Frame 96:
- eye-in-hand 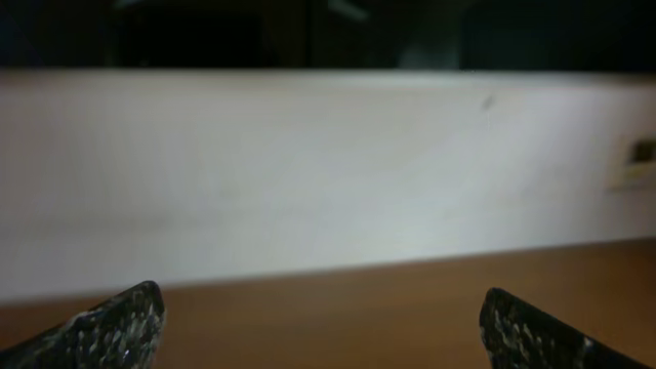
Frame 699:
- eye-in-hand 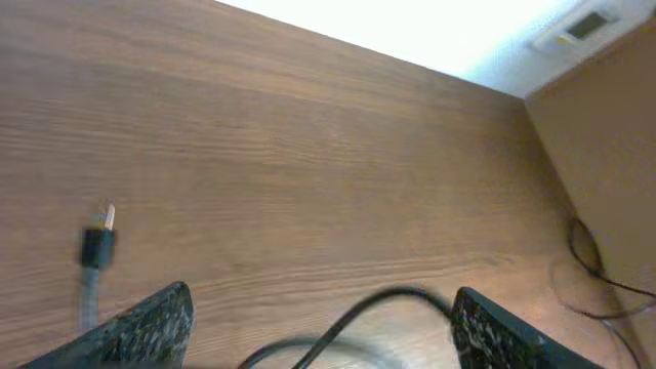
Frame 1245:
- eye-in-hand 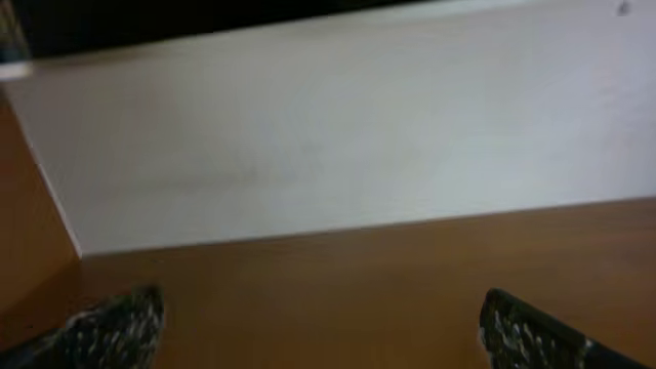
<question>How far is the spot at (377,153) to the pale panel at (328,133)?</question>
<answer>97 millimeters</answer>
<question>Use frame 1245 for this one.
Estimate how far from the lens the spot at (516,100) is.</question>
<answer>578 millimeters</answer>
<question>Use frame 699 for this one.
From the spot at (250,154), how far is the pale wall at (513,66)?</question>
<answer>704 millimeters</answer>
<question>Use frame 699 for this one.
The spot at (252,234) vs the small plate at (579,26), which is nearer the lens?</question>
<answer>the spot at (252,234)</answer>
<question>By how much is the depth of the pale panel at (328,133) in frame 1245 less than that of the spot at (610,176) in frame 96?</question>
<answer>186 millimeters</answer>
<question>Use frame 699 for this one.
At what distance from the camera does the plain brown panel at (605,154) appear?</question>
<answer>787 millimeters</answer>
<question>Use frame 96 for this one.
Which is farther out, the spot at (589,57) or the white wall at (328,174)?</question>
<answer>the spot at (589,57)</answer>
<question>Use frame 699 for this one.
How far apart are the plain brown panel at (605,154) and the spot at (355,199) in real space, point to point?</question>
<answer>715 millimeters</answer>
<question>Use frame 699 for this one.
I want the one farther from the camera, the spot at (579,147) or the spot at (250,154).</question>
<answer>the spot at (579,147)</answer>
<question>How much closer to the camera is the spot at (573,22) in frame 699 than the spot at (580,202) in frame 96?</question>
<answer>113 millimeters</answer>
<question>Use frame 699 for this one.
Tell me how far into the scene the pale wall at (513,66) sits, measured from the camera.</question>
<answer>785 millimeters</answer>
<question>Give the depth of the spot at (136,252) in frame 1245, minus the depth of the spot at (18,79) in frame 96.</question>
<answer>165 millimeters</answer>
